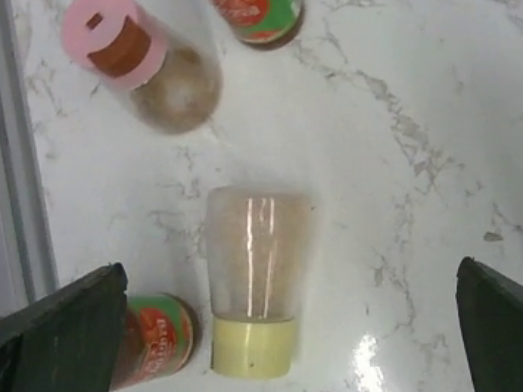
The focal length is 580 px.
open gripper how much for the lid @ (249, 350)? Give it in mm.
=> 31 mm.
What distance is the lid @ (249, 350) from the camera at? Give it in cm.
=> 32.4 cm.
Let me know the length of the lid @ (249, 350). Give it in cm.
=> 4.7 cm.
